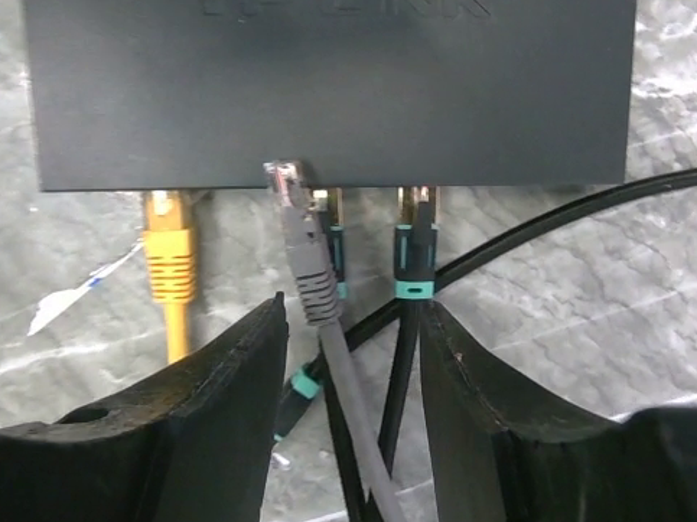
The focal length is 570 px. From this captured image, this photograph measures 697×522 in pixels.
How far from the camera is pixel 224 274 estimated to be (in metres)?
0.181

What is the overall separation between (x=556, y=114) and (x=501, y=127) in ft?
0.052

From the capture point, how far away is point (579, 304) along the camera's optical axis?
19.0 centimetres

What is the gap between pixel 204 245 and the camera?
7.03 inches

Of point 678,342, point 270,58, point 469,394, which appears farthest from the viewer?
point 678,342

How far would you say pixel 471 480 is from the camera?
0.071 meters

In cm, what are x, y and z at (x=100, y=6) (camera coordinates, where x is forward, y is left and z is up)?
(13.9, 6.1, 6.3)

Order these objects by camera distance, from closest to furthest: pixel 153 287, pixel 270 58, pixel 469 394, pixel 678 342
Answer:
1. pixel 469 394
2. pixel 270 58
3. pixel 153 287
4. pixel 678 342

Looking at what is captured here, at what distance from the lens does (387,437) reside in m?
0.185

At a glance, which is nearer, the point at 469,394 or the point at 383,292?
the point at 469,394

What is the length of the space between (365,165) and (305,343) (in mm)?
66

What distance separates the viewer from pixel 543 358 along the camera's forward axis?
193mm

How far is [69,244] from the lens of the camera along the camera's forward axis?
0.578 feet

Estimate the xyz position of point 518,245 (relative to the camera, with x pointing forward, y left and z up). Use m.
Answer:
(0.181, -0.055, 0.005)

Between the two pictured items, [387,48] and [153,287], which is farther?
[153,287]

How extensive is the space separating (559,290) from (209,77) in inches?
5.05

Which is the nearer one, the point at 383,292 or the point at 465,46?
the point at 465,46

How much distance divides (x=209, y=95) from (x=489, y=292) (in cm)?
10.6

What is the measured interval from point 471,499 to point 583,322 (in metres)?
0.136

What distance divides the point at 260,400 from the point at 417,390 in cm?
8.7

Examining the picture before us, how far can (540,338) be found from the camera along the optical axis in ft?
0.628

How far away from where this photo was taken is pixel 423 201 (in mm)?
160

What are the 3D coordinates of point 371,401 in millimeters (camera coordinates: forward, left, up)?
(191, -8, -47)
